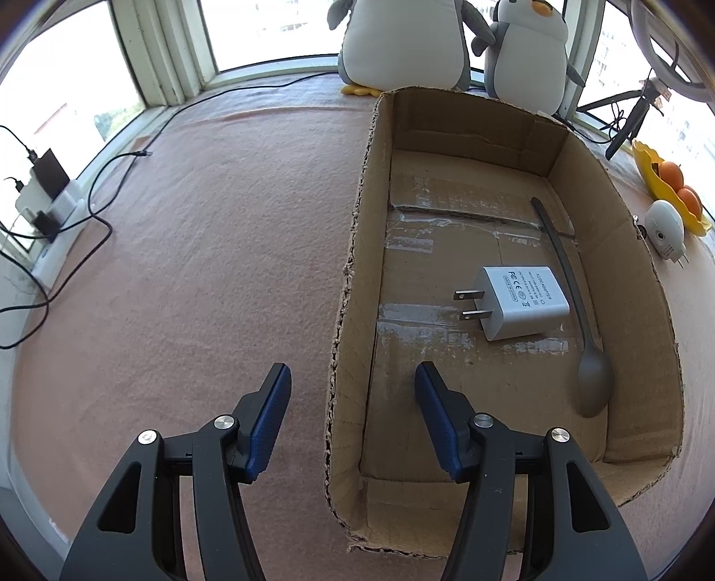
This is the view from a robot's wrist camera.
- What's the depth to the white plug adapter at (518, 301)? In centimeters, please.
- 11.5 cm.
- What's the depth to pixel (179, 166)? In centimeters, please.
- 23.5 cm.
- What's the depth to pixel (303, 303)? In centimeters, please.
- 15.1 cm.
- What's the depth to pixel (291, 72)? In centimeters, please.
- 35.2 cm.
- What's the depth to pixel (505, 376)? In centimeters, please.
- 12.1 cm.
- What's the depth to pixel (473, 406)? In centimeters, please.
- 11.6 cm.
